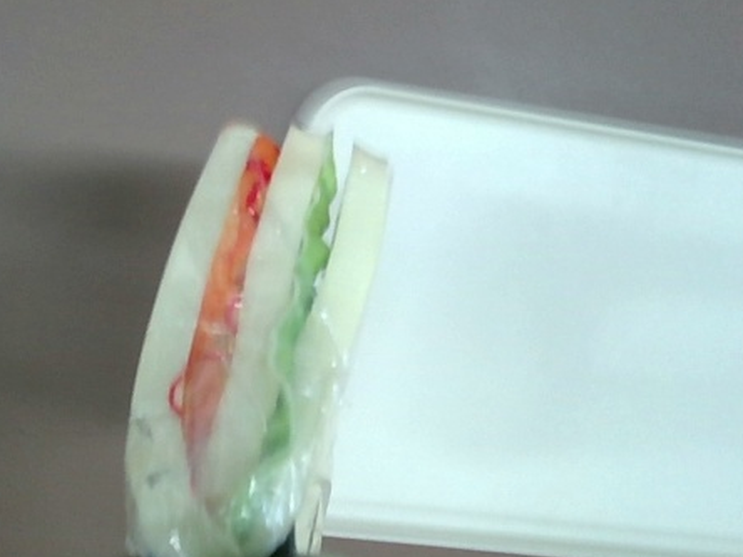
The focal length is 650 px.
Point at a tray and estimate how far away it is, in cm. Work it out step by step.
Pixel: (614, 357)
Endpoints: (548, 555), (589, 122)
Size in the image = sqrt((589 - 548)^2 + (555 - 122)^2) = 435 px
Physical size: about 27.3 cm
Depth = focal length * physical size / size in the image = 650 * 27.3 / 435 = 40.8 cm
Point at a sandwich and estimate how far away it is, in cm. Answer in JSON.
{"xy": [255, 357], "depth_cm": 13.6}
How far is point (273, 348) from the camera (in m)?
0.137
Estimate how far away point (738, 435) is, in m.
0.412
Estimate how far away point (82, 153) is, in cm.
35.2
